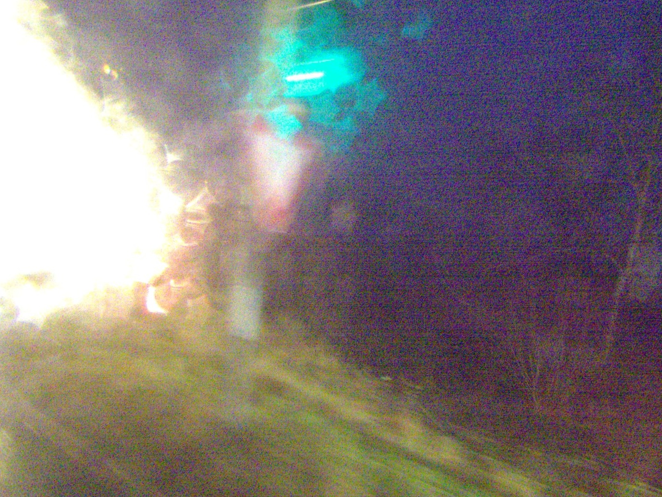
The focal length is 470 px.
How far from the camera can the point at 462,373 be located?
2459 centimetres

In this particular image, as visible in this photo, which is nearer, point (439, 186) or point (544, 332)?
point (544, 332)

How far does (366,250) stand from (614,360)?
1925 cm

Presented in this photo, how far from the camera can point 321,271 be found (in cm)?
1997

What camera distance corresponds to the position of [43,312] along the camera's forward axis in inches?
267

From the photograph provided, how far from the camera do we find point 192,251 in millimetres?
19526

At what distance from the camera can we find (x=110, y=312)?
24.9ft

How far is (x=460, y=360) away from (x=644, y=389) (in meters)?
8.06

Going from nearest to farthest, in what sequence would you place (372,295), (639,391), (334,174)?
1. (334,174)
2. (639,391)
3. (372,295)

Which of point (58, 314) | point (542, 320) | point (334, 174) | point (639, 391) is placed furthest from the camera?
point (639, 391)

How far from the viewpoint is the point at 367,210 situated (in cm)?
348

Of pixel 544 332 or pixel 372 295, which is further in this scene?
pixel 372 295

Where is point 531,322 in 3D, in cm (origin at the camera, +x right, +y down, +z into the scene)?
(843, 297, 1969)

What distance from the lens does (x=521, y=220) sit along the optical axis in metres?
32.6

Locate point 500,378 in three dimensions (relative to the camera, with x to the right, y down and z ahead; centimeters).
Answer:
(707, 522, 1948)

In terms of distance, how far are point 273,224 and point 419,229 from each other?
3256 centimetres

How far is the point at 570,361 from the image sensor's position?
2005 cm

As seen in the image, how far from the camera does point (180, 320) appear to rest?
7493 mm

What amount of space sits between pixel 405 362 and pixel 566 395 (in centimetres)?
825

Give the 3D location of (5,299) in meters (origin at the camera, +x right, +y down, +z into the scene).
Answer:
(-5.18, 0.79, 7.39)

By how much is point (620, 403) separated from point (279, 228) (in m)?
22.4

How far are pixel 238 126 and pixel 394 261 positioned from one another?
31074mm

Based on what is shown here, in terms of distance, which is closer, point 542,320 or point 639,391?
point 542,320
